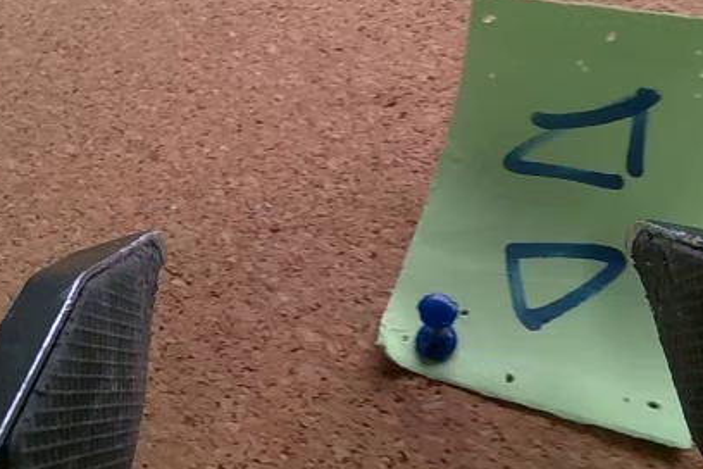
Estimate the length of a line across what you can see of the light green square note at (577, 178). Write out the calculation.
Actual size ≈ 7.2 cm
Edge pixels: (530, 407), (613, 9)
Size in pixels = sqrt((613 - 530)^2 + (407 - 9)^2) = 407 px
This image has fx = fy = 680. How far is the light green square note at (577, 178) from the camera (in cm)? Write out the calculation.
Depth = focal length * actual size / size in pixels = 680 * 7.2 / 407 = 12.0 cm
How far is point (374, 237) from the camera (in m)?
0.136
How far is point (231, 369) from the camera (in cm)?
12.0
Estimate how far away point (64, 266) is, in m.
0.081
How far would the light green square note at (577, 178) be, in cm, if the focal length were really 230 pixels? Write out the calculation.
Depth = focal length * actual size / size in pixels = 230 * 7.2 / 407 = 4.1 cm
